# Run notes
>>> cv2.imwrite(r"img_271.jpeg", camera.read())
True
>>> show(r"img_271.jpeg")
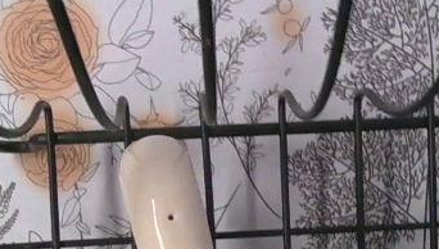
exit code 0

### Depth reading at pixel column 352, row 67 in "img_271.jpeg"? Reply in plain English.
Roughly 8.5in from the viewpoint.

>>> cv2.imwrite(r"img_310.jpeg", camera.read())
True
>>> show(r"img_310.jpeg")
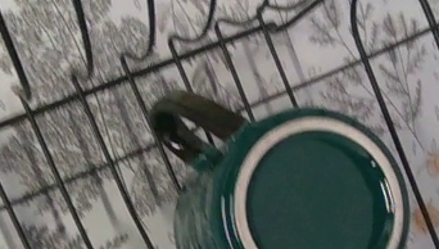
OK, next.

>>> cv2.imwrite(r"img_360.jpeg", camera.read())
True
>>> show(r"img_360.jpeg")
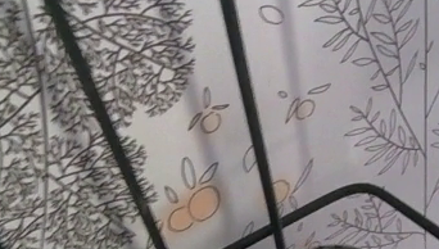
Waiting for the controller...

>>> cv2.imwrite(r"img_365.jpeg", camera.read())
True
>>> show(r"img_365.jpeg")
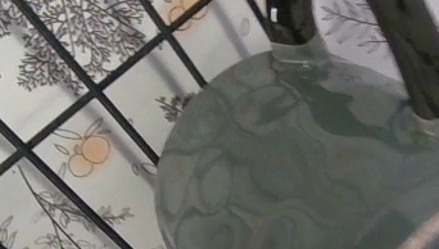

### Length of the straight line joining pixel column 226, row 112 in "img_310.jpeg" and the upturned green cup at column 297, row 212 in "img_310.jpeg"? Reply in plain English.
Close to 1.9in.

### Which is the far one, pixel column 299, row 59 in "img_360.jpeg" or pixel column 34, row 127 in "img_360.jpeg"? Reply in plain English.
Pixel column 299, row 59 in "img_360.jpeg" lies farther out.

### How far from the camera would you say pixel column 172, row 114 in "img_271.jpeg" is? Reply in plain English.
Around 8.4in.

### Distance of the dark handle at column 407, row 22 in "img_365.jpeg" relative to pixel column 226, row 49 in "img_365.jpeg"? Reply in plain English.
It comes to 3.7in.

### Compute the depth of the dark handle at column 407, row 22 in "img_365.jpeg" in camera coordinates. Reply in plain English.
Close to 4.4in.

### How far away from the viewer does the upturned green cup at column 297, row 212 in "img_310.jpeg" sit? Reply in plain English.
The camera is 8.1in from the upturned green cup at column 297, row 212 in "img_310.jpeg".

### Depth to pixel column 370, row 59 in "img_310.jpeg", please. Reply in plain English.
Looks like 13.9in.

